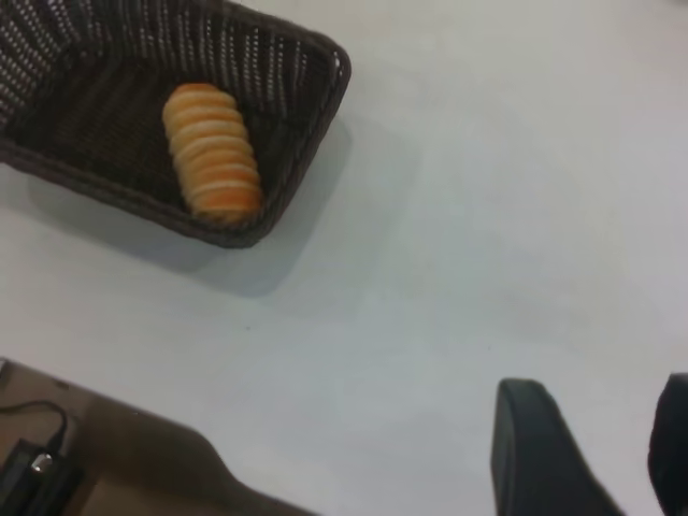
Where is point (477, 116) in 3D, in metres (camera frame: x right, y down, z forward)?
(0.129, -0.136, 0.609)

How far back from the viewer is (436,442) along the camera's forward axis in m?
0.481

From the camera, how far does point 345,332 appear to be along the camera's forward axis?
0.514 meters

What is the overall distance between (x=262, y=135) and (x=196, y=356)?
20.6cm

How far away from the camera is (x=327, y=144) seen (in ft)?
1.935

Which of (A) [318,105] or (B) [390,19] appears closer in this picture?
(A) [318,105]

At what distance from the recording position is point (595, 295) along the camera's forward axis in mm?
537

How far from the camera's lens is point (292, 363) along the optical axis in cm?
50.1

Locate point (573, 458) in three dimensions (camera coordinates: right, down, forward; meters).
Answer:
(0.035, 0.029, 0.097)

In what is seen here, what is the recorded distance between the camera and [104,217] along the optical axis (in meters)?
0.550

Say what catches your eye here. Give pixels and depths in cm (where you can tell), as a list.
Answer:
- basket (312,97)
- bread (211,151): 50.5 cm

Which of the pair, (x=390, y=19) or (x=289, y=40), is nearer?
(x=289, y=40)

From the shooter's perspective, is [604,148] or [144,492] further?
[144,492]

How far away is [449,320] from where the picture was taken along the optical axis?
1.712 feet

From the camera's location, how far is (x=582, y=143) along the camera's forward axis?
0.600 meters

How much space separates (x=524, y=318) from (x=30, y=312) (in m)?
0.388

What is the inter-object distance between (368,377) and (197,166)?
8.17 inches

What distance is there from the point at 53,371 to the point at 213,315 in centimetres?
12.3
